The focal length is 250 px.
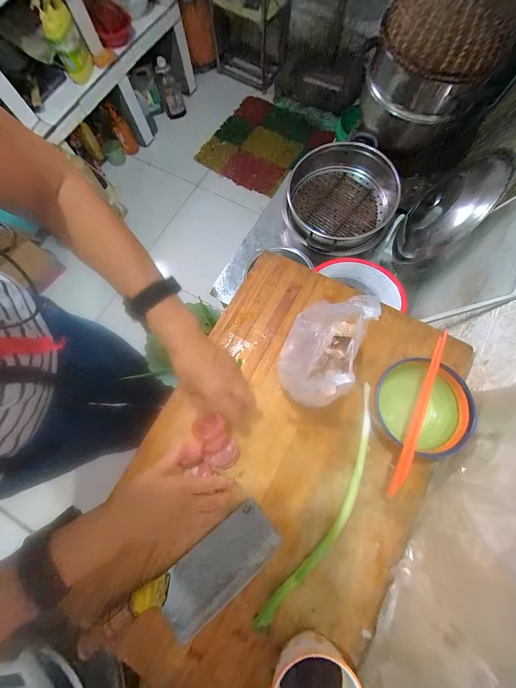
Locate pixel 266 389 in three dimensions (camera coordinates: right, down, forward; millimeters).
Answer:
(14, 78, 433)

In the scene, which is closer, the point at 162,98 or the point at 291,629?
the point at 291,629

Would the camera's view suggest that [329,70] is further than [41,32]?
Yes

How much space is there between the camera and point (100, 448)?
0.436 meters

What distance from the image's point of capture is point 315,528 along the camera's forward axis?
0.382 m

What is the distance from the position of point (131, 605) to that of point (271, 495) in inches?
9.21

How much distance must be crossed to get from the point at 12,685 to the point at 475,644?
599mm

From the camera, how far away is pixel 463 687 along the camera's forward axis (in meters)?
0.239

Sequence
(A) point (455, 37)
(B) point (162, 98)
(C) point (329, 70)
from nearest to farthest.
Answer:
(A) point (455, 37)
(C) point (329, 70)
(B) point (162, 98)

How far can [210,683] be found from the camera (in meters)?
0.334

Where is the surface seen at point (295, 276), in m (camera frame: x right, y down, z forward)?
(0.072, -0.131, 0.494)

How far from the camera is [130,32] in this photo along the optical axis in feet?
3.425

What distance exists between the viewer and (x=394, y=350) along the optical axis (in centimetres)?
45.5

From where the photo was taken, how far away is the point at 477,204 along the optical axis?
618mm

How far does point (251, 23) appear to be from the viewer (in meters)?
1.179

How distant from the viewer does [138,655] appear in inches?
13.60

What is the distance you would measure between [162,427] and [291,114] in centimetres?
179.1

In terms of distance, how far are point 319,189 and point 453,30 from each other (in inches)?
16.39

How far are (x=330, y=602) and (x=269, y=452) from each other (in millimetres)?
217

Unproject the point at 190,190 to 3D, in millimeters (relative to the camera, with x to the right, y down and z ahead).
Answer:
(-389, -887, 1466)

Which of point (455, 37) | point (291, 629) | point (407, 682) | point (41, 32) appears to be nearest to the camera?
point (407, 682)

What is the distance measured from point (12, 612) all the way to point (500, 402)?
57.9 centimetres

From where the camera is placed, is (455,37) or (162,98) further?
(162,98)
